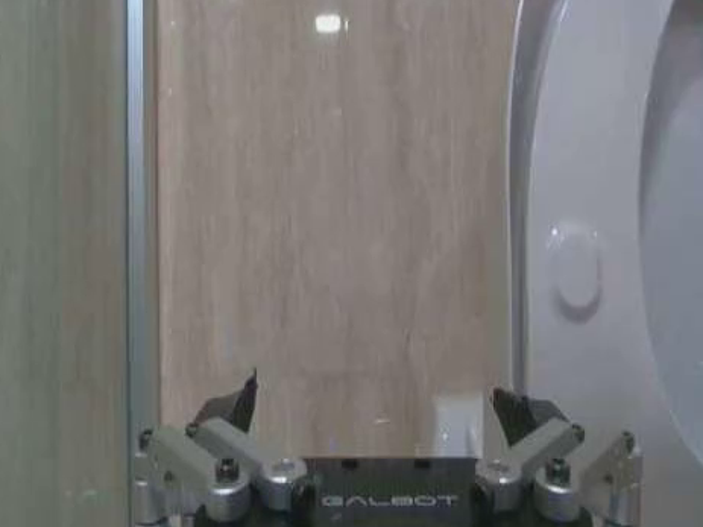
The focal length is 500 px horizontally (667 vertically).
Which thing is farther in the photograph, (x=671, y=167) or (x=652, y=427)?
(x=671, y=167)

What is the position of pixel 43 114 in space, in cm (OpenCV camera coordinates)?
(-42.6, -15.4, 68.2)

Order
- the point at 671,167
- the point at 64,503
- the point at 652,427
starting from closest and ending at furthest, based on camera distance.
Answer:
the point at 652,427, the point at 671,167, the point at 64,503

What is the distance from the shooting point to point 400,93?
73.4 centimetres

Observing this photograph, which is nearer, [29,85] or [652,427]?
[652,427]

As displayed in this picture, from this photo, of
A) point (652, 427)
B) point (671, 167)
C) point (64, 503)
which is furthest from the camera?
point (64, 503)

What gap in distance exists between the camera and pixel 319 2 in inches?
28.94

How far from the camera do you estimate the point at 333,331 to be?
0.705 m

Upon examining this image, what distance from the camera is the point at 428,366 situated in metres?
0.716

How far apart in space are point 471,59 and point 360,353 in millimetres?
367

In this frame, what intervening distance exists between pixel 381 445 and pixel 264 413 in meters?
0.166

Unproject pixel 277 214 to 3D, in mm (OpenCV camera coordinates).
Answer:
(-109, -52, 713)

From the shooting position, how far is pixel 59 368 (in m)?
0.657

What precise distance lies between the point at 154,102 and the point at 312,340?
0.338m

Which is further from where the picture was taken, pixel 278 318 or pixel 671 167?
pixel 278 318

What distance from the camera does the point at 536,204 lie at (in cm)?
39.2

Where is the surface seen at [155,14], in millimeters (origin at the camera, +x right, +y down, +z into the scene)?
(-287, -272, 717)

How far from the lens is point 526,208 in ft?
1.282

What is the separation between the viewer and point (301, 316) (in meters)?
0.704

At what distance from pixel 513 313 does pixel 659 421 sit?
11.9 cm

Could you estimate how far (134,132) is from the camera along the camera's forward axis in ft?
2.204

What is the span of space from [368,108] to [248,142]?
179 millimetres

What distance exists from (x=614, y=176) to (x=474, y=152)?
34.4cm
